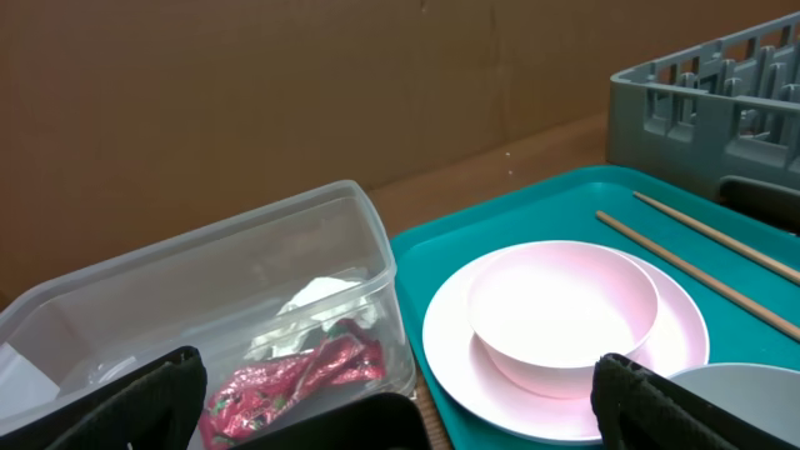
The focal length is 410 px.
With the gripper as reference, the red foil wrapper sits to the left.
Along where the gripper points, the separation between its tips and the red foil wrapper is 14.1 cm.
